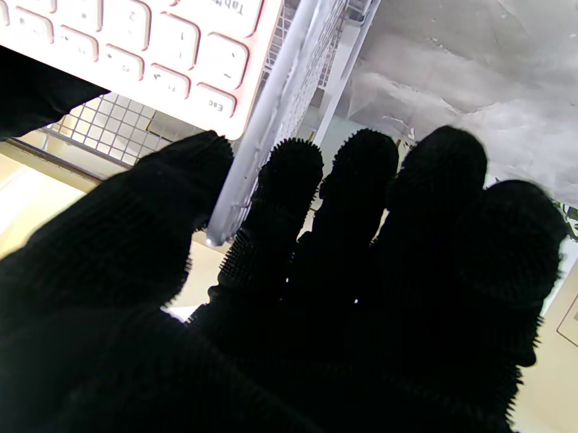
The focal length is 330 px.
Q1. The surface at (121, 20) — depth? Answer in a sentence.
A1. The surface at (121, 20) appears at a camera distance of 4.9 inches.

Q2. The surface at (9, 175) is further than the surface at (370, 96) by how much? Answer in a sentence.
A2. The surface at (9, 175) is more remote from the camera than the surface at (370, 96) by 6.2 inches.

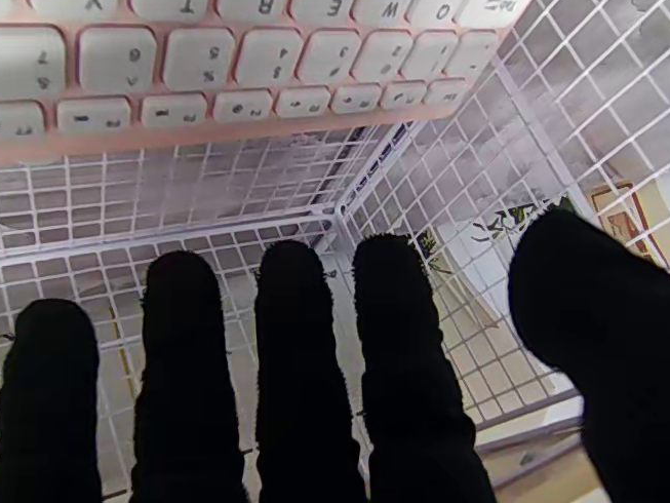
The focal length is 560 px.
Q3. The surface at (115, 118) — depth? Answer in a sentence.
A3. The surface at (115, 118) appears at a camera distance of 5.3 inches.

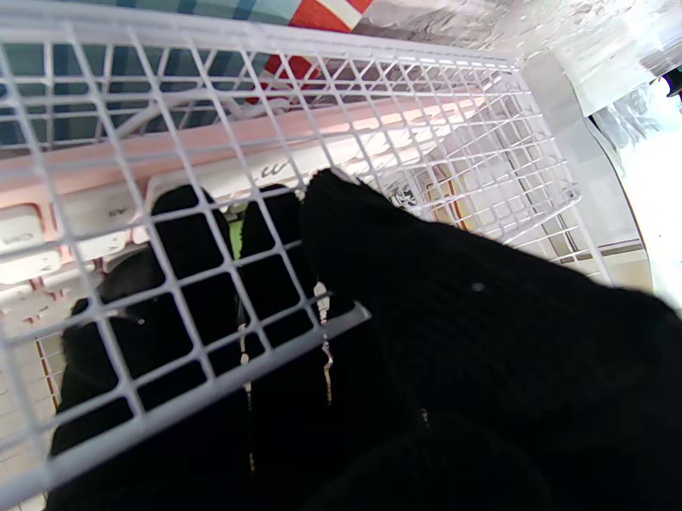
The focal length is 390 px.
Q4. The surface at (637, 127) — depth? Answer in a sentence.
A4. The surface at (637, 127) appears at a camera distance of 102.8 inches.

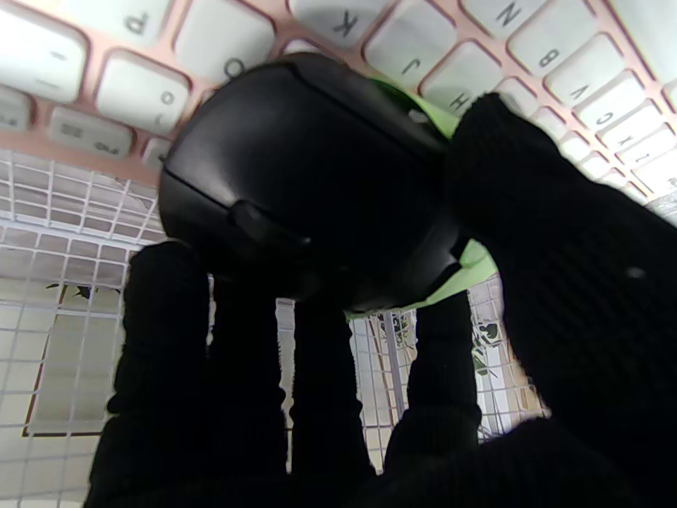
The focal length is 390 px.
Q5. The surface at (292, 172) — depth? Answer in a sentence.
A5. The surface at (292, 172) appears at a camera distance of 3.2 inches.

